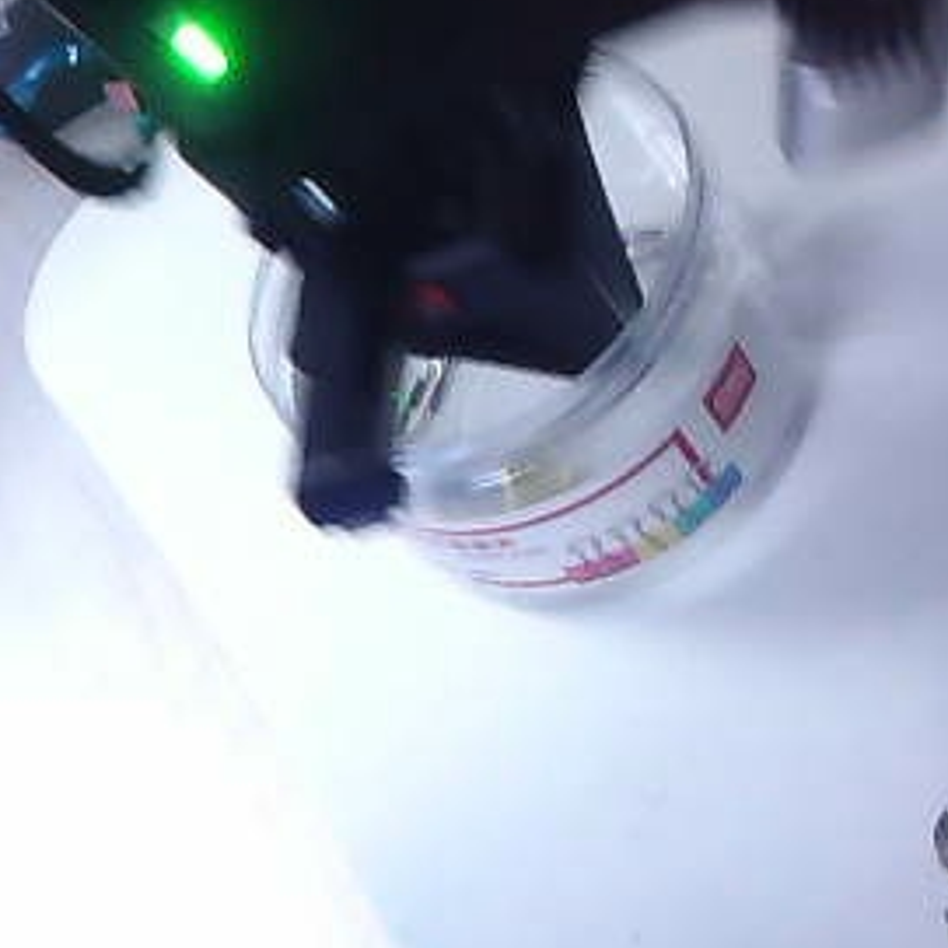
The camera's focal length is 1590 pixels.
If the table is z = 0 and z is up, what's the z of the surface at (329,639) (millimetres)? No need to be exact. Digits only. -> 0
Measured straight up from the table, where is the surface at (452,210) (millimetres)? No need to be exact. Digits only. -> 112
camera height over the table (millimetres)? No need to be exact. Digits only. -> 289
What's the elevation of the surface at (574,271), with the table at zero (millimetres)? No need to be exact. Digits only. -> 87
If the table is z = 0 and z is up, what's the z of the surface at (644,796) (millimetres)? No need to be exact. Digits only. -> 0
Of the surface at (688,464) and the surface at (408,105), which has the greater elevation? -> surface at (408,105)
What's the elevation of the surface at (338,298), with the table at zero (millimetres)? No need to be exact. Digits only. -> 115
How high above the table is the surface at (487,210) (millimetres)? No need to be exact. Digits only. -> 111
